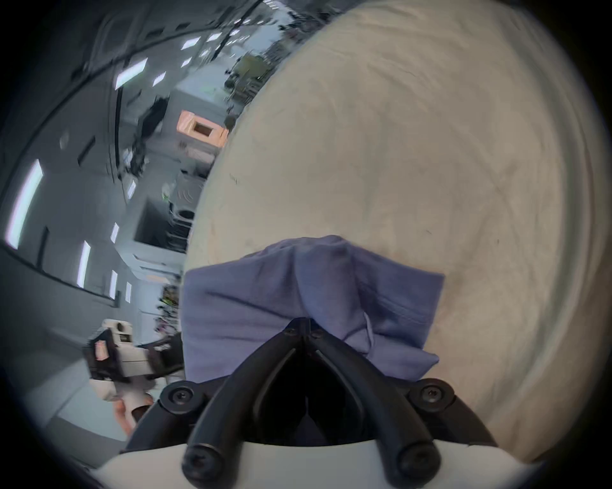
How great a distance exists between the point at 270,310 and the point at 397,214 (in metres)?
0.097

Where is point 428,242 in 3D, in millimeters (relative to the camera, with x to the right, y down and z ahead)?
(52, -1, 66)

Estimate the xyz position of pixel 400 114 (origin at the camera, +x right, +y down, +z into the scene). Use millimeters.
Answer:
(60, -84, 86)

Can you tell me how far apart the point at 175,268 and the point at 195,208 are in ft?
15.709

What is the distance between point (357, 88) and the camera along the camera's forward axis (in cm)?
12.2

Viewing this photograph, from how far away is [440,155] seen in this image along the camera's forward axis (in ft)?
0.215

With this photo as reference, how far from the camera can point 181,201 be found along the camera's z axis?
7.351ft

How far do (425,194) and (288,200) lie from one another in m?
0.113

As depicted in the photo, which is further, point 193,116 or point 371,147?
point 193,116

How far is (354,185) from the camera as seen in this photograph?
0.104 m

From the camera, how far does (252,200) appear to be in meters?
0.226

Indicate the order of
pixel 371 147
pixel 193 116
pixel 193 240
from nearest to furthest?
pixel 371 147 < pixel 193 240 < pixel 193 116

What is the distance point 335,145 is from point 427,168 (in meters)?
0.076

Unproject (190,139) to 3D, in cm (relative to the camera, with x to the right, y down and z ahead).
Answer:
(-464.5, -424.1, 552.2)

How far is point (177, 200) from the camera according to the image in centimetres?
219.8

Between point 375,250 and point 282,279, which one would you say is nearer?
point 375,250

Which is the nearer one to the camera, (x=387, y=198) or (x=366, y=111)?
(x=387, y=198)

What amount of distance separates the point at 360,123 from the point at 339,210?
0.235 feet

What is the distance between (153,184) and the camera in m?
5.033

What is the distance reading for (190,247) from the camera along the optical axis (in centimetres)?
85.0

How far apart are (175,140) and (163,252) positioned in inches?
176.20

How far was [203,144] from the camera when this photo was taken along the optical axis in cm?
582.2

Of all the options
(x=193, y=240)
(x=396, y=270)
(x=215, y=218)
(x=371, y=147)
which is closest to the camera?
(x=396, y=270)
